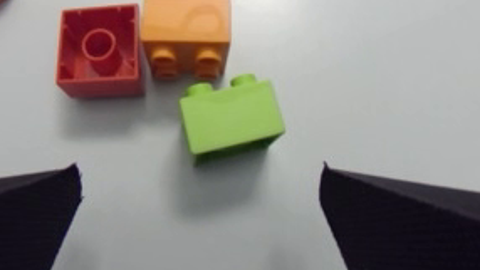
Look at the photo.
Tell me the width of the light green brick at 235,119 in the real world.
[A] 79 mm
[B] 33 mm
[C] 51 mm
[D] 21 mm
D
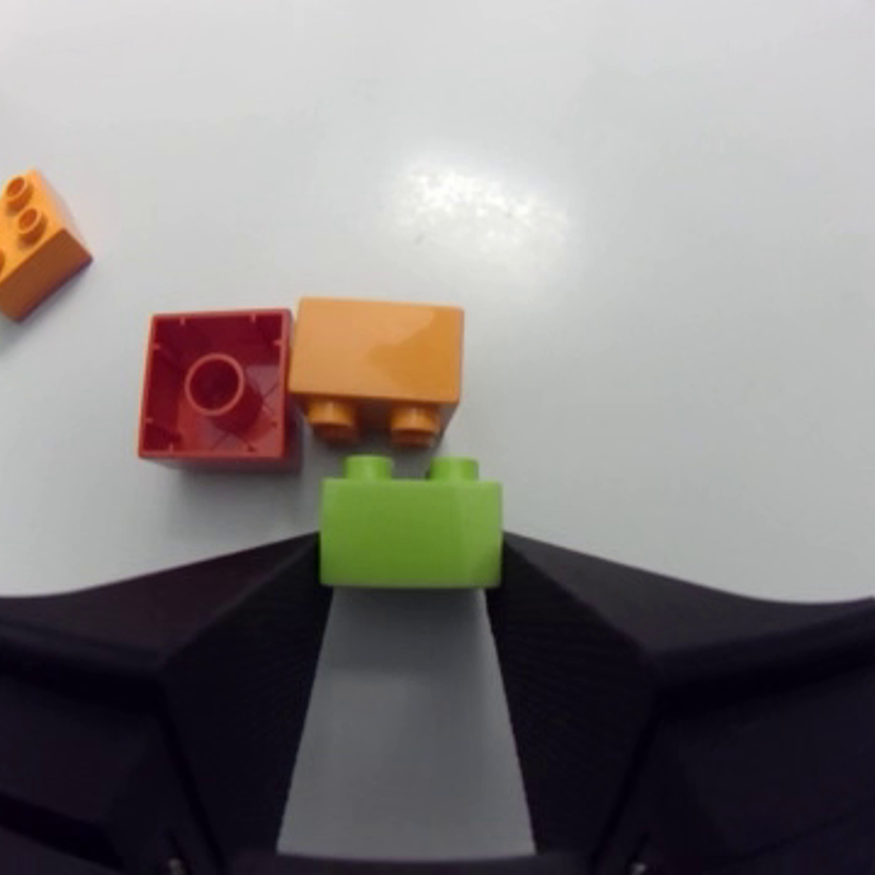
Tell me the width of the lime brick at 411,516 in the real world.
19 mm.
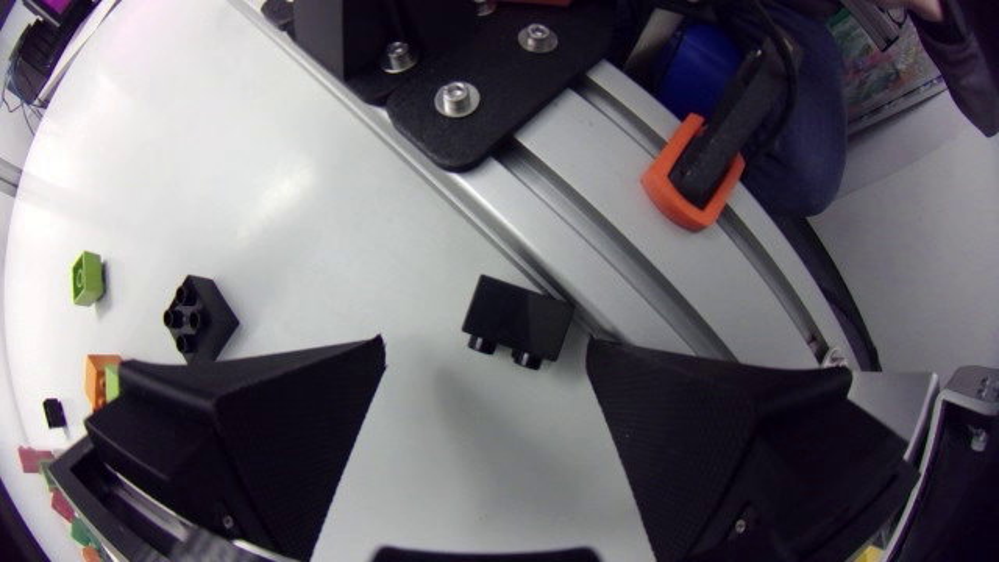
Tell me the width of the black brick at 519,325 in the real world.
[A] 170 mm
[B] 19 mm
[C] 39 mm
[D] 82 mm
B
